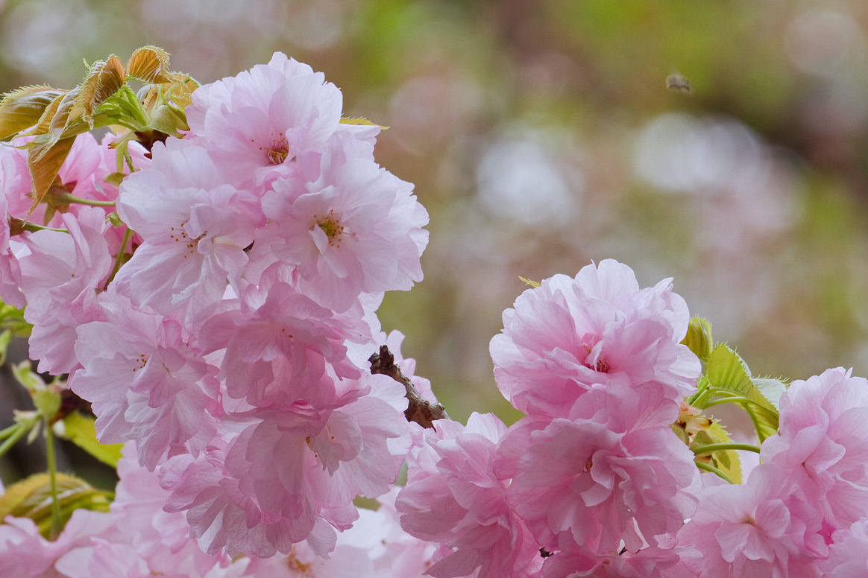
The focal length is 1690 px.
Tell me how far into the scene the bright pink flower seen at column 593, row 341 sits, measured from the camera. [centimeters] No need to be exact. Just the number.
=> 31
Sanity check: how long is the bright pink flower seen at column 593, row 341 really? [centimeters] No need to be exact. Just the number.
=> 4
